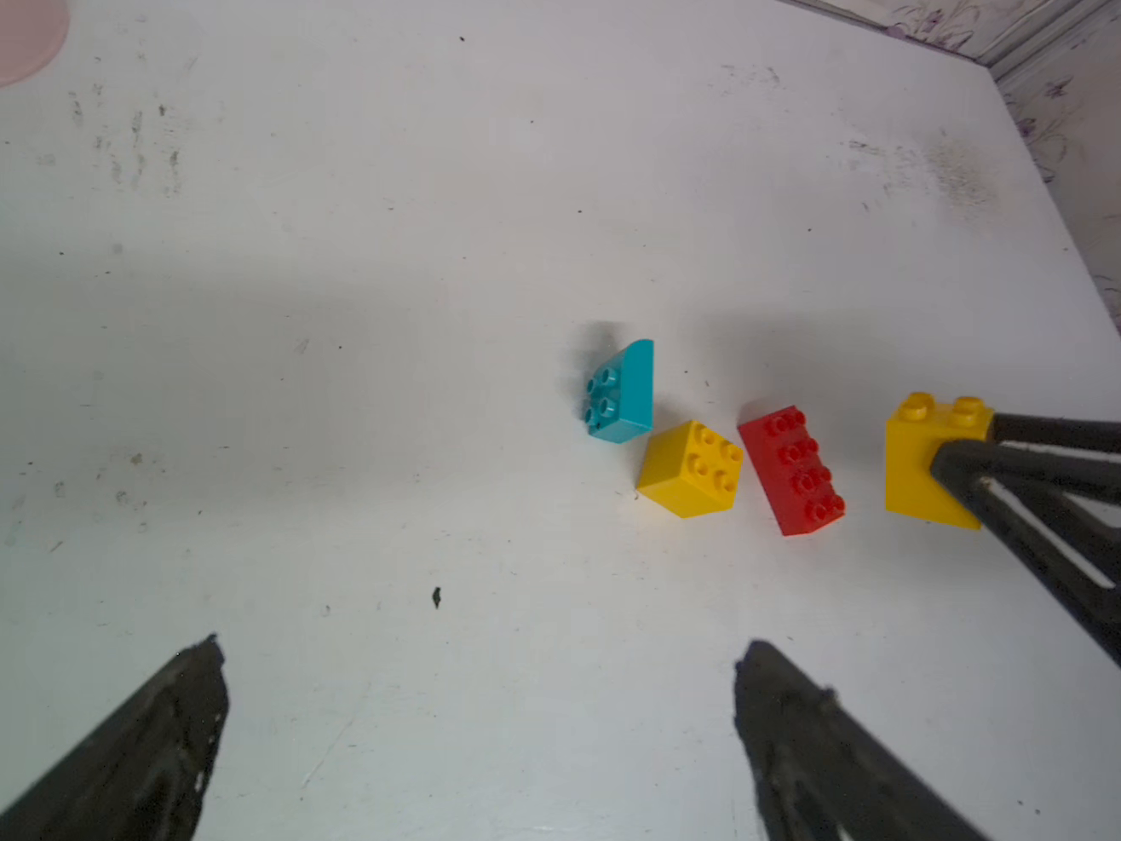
> Test: the red brick width greater than 90 mm?
Nope
> how far is the red brick at (792, 469) from the table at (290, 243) in real life
Tell me briefly.
I'd say 304 mm.
> Looking at this photo, what's the depth of the table? Tell me briefly.
The table sits about 296 mm away.
